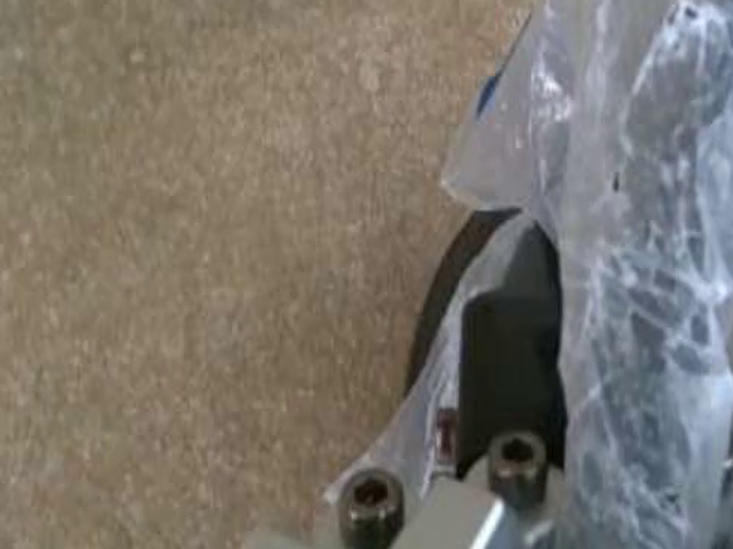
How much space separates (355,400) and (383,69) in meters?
0.135

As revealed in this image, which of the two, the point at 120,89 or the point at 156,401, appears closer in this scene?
the point at 156,401

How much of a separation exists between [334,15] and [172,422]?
178 mm

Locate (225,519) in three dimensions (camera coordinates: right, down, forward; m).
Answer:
(-0.060, 0.080, 0.333)

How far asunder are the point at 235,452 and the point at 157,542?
4.1cm

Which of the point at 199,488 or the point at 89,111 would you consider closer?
the point at 199,488

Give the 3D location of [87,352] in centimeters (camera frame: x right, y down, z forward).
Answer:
(-12.3, 2.6, 35.4)

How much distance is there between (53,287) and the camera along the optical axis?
36.2 cm

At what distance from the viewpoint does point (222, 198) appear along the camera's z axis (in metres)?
0.374

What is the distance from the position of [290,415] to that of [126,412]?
0.234 feet

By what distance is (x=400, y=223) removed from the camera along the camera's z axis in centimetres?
36.9

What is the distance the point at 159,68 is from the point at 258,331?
0.388 feet

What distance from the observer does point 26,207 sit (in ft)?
1.224

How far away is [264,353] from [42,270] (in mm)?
105

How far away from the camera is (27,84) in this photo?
1.283ft

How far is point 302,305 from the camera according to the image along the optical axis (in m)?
0.358

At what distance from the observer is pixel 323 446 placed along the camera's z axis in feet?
1.115

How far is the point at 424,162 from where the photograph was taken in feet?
1.244

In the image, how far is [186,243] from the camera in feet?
1.205

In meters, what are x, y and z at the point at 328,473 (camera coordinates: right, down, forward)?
(-0.016, 0.067, 0.337)
